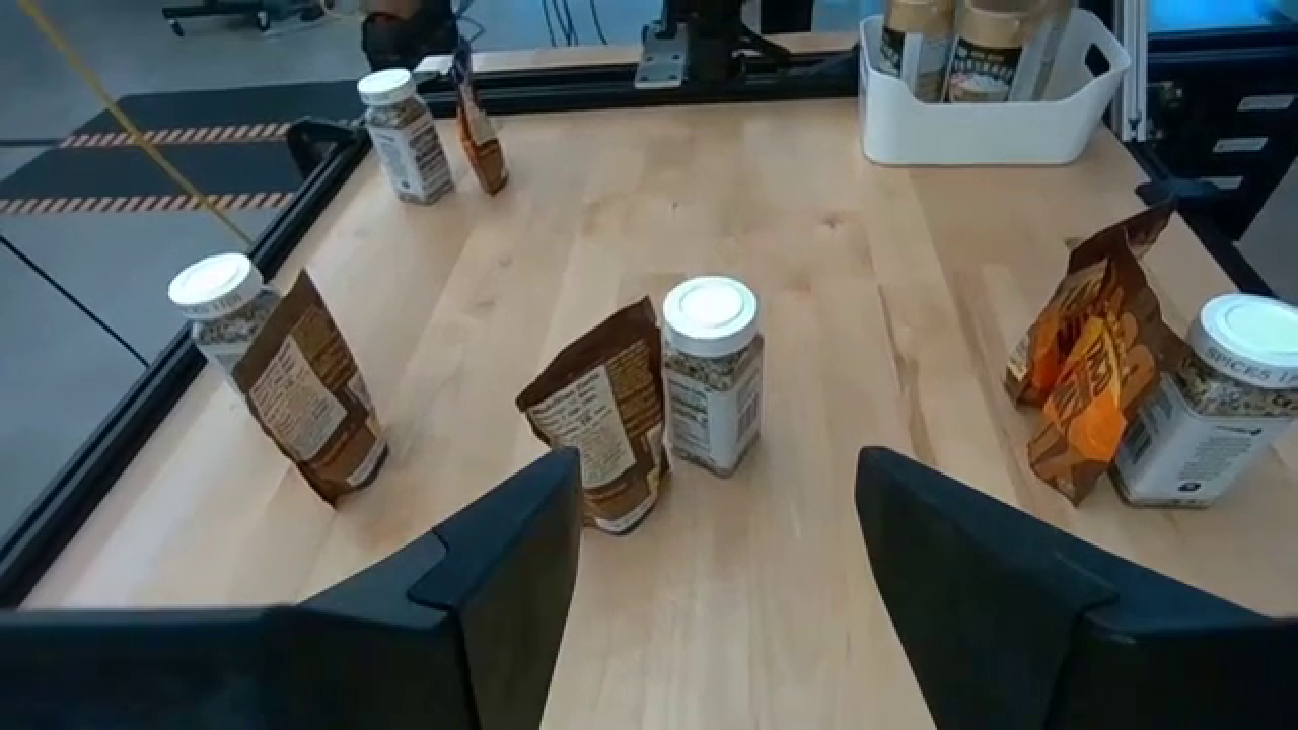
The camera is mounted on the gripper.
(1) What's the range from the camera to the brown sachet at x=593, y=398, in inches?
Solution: 11.6in.
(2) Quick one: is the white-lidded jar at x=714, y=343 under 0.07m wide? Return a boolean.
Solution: True
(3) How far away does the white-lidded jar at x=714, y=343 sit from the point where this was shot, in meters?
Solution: 0.298m.
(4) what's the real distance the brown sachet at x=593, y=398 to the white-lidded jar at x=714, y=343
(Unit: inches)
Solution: 2.4in.
